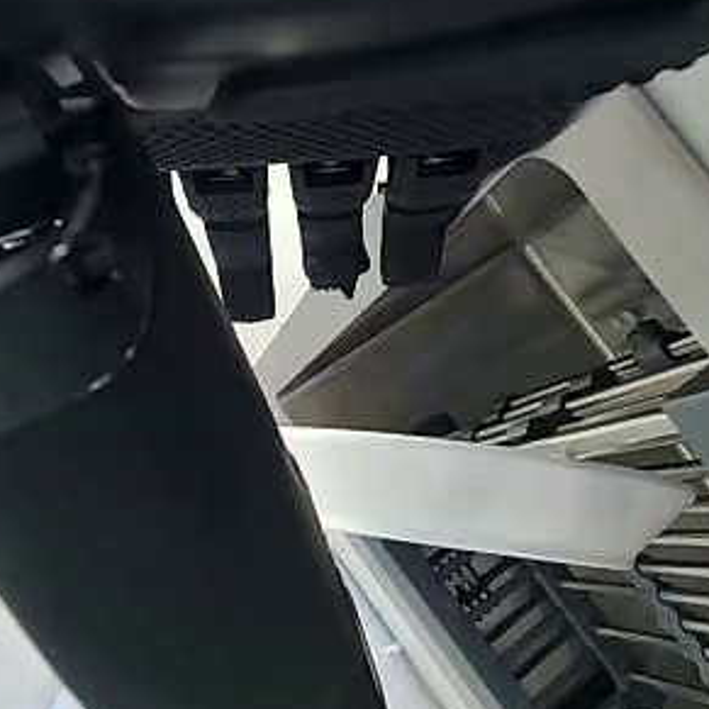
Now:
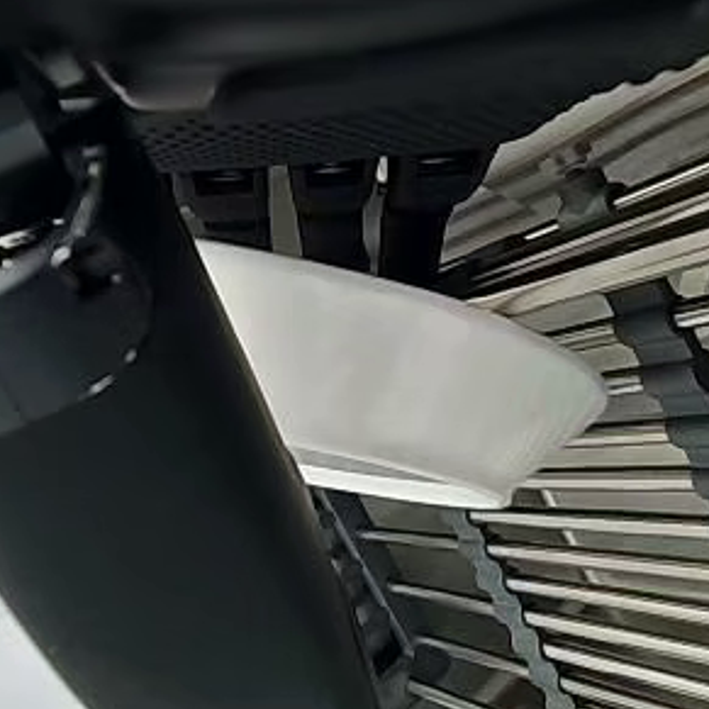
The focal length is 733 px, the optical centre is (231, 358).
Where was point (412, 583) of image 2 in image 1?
[612, 626]
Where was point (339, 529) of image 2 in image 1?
[540, 580]
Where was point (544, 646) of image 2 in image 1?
out of view
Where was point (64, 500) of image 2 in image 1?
on the gripper
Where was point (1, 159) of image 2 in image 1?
on the gripper
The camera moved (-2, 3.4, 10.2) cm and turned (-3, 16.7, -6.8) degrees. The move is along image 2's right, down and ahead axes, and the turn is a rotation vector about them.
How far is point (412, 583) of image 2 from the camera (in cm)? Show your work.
Same point in image 1: (612, 626)
Lens distortion: small
Without the rotation = (612, 626) rotated by (3, -16.7, 6.8) degrees = (339, 588)
Shift in x = 339 - 412 = -73 px
Pixels from centre = 339 - 231 = 108 px
Depth = (focal length * move right - pixels from centre * move ahead) / shift = (733 * (-2) - 108 * 10.2) / (-73) = (-1466 - 1101.6) / (-73) = -2567.6 / (-73) = 35.2 cm
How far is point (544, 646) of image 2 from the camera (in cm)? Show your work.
Same point in image 1: out of view, so can't triangulate
Estimated depth: about 28.1 cm
